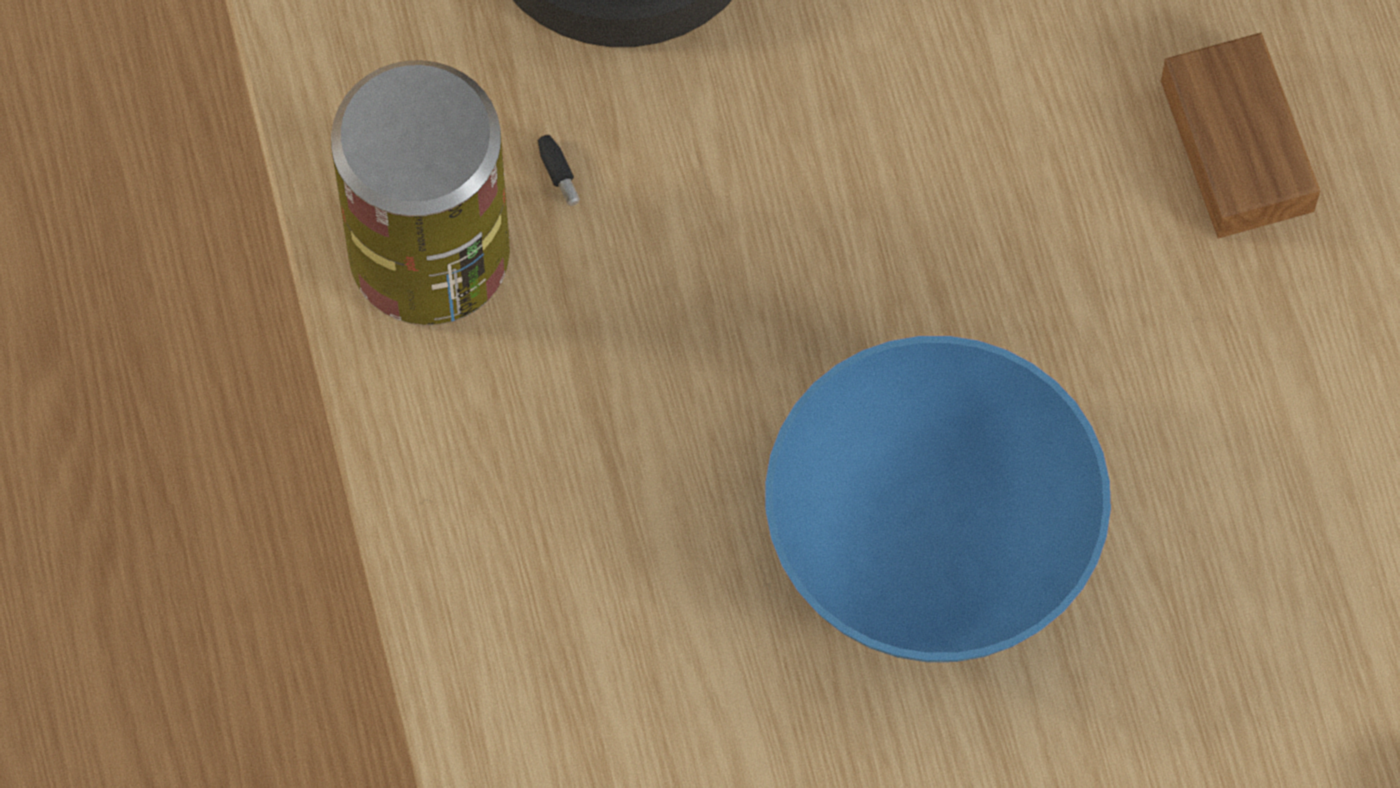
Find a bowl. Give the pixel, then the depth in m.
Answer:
[937, 498], 2.123 m

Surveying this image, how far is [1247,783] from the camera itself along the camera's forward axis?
6.837ft

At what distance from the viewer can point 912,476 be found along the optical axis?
2126 mm

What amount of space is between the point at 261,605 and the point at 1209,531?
1.068m

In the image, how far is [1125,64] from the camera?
2.197m

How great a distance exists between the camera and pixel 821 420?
6.912ft

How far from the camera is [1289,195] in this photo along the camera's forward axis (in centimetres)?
214.8

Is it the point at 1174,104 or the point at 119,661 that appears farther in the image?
the point at 119,661

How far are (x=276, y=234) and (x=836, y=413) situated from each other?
1106mm

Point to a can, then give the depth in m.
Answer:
[422, 191], 2.042 m

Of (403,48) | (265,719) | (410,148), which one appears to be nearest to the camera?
(410,148)

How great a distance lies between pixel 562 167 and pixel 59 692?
0.985 meters

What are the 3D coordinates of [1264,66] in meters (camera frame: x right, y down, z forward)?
(0.231, -0.134, 2.169)

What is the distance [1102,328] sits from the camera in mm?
2154

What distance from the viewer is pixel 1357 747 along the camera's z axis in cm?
208.9

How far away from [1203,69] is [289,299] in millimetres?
1086

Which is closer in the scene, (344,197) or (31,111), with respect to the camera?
(344,197)

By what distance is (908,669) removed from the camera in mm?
2101

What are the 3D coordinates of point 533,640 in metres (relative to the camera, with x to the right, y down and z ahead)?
(-0.066, 0.098, 2.105)
